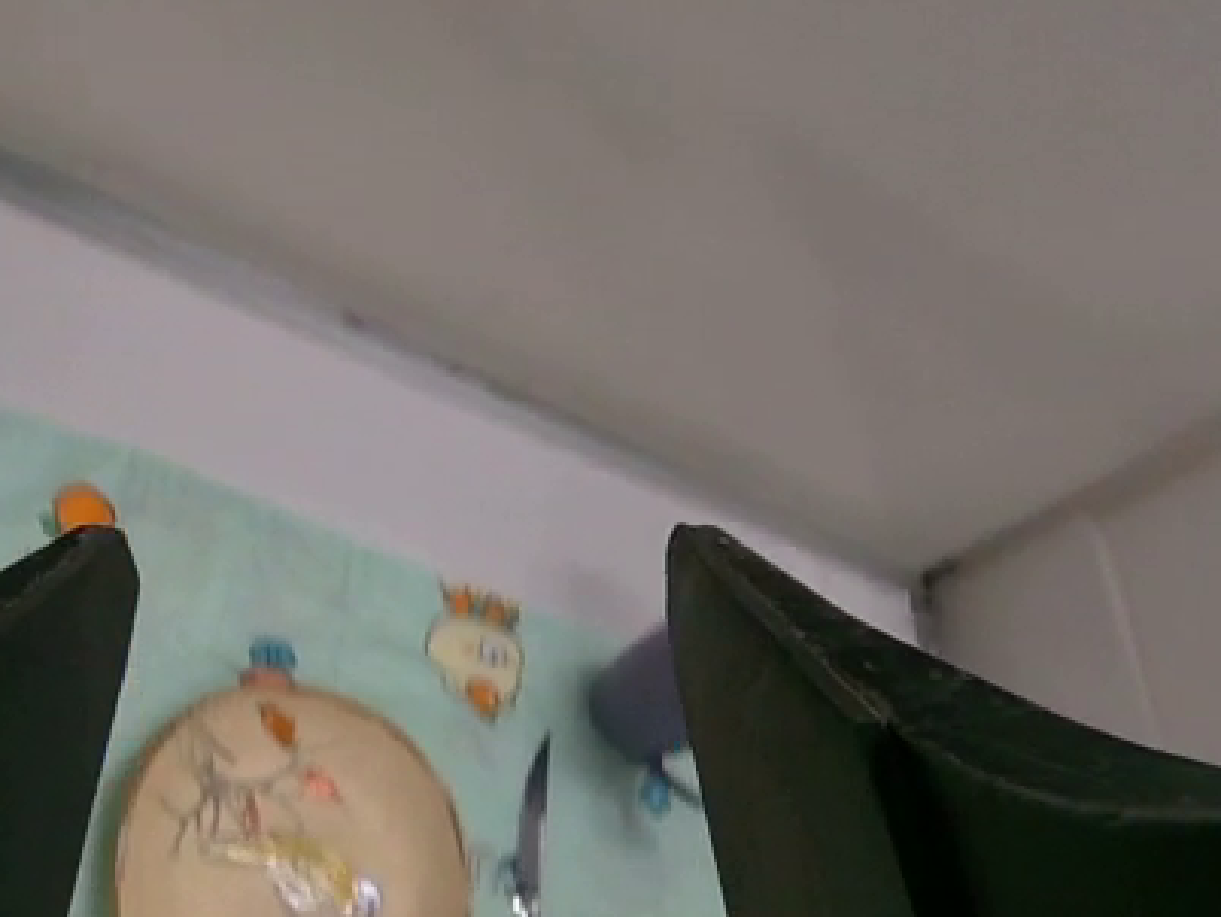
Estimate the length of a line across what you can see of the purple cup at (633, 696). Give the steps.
True size ≈ 7.7 cm
Opposite edges: (625, 651), (647, 767)
Size in pixels = √((647 - 625)² + (767 - 651)²) = 118 px
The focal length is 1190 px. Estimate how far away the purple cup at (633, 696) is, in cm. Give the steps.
Distance = focal length · true size / size in pixels = 1190 · 7.7 / 118 = 77.7 cm
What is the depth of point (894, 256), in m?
0.77
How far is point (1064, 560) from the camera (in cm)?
100.2
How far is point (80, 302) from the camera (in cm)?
71.9
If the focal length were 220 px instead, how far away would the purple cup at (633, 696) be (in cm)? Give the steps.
Distance = focal length · true size / size in pixels = 220 · 7.7 / 118 = 14.4 cm
